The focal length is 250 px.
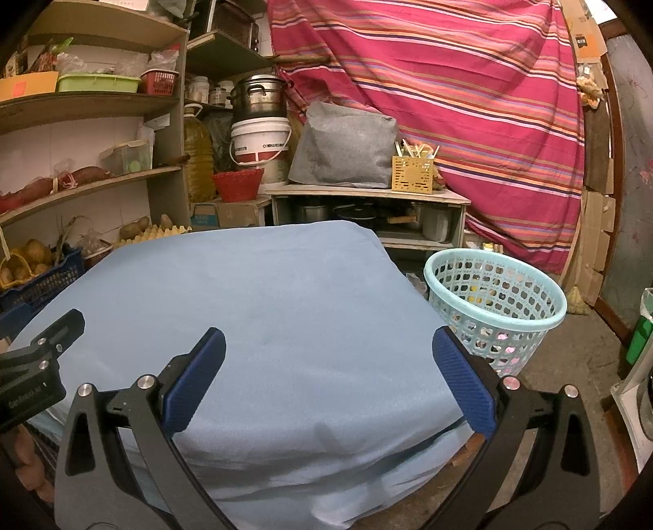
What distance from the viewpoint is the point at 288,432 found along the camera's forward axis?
0.157 metres

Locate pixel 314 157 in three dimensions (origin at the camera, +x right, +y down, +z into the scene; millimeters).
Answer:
(-54, -456, 1062)

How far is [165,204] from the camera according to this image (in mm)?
952

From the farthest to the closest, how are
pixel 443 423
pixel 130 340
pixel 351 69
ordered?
pixel 351 69, pixel 130 340, pixel 443 423

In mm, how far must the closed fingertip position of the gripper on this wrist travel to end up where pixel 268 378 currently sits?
118

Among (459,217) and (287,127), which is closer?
(459,217)

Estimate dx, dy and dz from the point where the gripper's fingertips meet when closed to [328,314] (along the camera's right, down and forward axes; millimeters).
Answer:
(2, 29, 171)

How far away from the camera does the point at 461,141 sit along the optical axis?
101.1 cm

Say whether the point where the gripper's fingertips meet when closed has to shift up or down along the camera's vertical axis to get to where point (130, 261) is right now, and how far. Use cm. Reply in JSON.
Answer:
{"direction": "up", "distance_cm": 3.1}

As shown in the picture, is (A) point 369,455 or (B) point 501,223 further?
(B) point 501,223

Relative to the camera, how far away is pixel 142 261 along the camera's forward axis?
478 mm

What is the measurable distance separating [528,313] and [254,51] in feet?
5.376

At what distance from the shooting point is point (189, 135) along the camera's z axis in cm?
93.3

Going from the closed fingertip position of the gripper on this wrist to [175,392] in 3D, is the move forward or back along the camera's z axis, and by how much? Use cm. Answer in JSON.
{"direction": "back", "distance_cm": 6.7}

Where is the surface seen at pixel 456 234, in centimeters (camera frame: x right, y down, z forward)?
(50.0, -9.9, 87.9)

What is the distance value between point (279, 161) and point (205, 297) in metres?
0.969

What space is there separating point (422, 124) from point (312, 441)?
4.184 feet

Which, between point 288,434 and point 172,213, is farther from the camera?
point 172,213

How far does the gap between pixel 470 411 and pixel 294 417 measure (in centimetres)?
14.4

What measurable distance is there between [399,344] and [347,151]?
0.865m

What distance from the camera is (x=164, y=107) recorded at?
2.535 feet

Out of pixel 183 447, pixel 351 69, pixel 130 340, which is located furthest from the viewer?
pixel 351 69

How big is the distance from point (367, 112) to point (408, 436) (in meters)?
1.038

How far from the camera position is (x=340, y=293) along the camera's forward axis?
0.345 m

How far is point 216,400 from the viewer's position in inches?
7.07

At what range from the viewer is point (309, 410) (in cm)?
17.5

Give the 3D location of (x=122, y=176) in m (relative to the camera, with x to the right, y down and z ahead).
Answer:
(-0.665, -0.273, 0.591)
